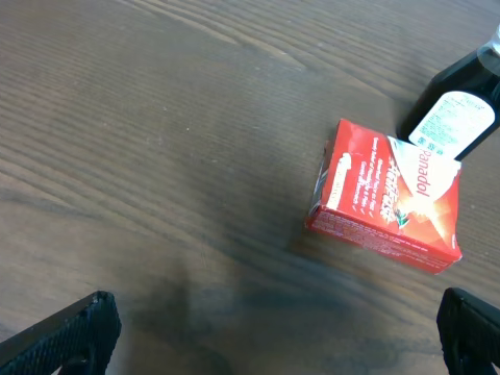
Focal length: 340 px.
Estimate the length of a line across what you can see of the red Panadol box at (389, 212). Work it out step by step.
Real size ≈ 7.1 cm
Edge pixels: (376, 250), (414, 146)
Apparent size = √((414 − 376)² + (250 − 146)²) = 111 px
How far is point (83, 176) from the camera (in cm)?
20.4
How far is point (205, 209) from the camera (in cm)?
20.8
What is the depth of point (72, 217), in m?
0.190
